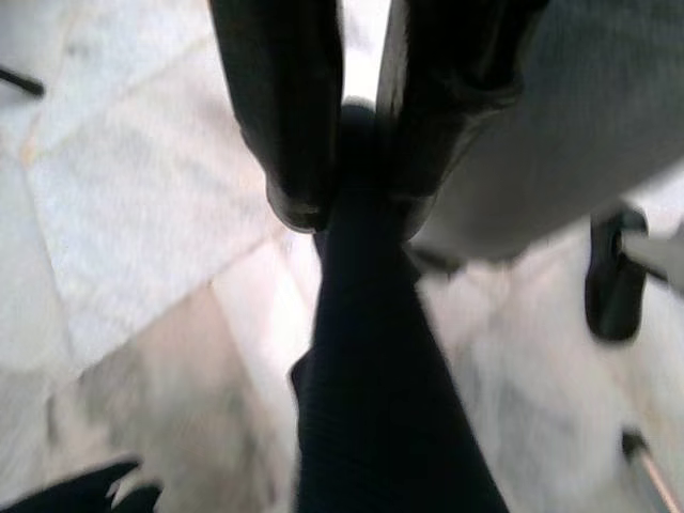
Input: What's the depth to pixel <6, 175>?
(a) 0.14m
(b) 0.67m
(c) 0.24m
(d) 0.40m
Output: b
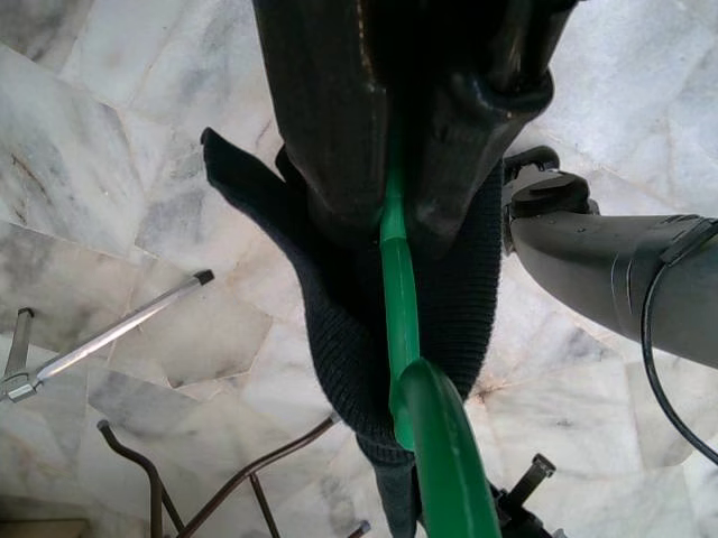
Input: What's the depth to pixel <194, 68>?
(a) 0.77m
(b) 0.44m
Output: a
